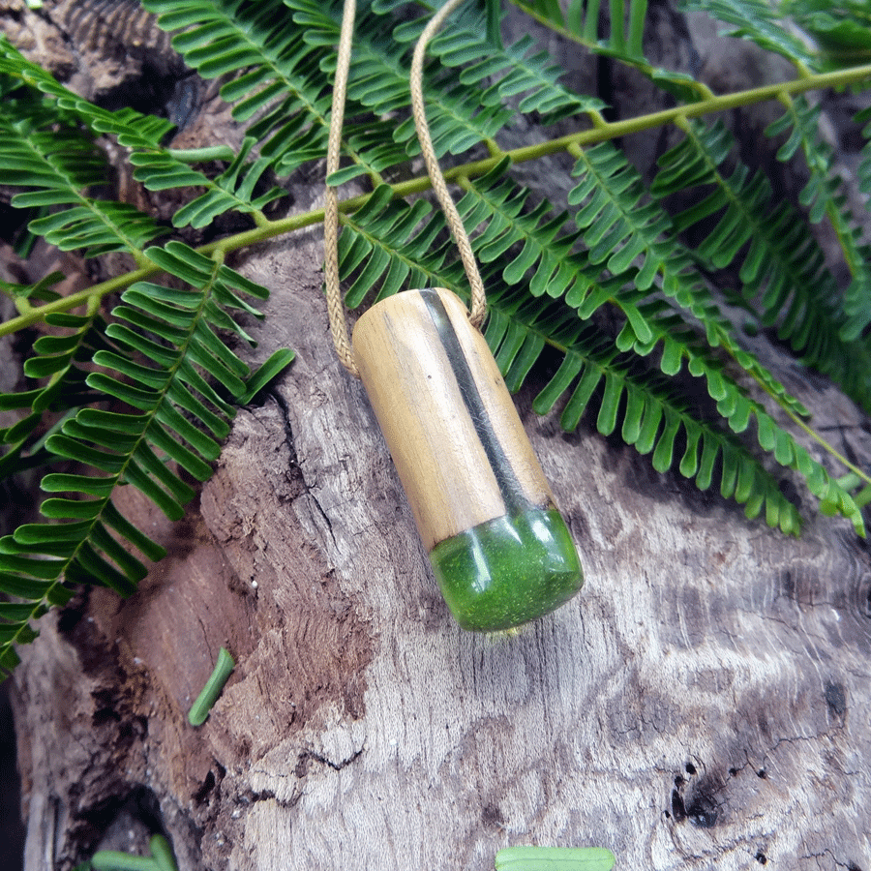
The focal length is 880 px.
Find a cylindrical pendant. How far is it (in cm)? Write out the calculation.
Pixel: (464, 463)
Opposite edges: (397, 294), (530, 619)
Span in pixels = sqrt((530 - 397)^2 + (619 - 294)^2) = 351 px
True span ≈ 4.3 cm
Distance = focal length * true span / span in pixels = 880 * 4.3 / 351 = 10.8 cm
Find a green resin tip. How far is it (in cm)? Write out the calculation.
Pixel: (507, 569)
Opposite edges: (441, 590), (577, 552)
Span in pixels = sqrt((577 - 441)^2 + (590 - 552)^2) = 141 px
True span ≈ 1.6 cm
Distance = focal length * true span / span in pixels = 880 * 1.6 / 141 = 10.0 cm
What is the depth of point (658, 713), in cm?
10.8
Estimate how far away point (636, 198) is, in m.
0.13
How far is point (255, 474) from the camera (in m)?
0.12
